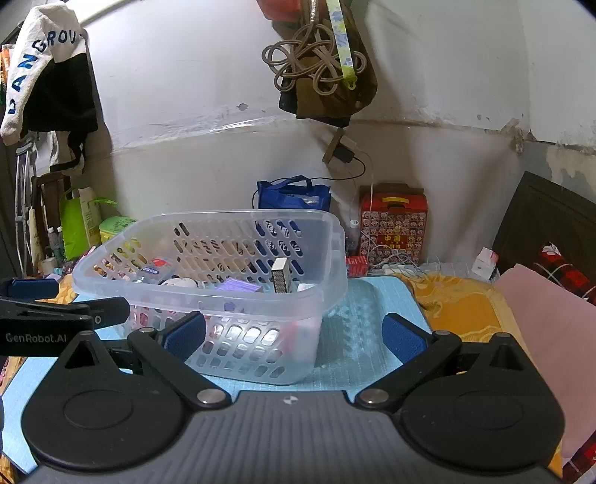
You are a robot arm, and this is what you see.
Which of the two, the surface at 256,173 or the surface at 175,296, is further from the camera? surface at 256,173
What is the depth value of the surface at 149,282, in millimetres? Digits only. 328
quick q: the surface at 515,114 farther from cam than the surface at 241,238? yes
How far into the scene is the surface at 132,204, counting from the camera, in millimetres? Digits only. 1075
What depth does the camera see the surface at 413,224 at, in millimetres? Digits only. 979
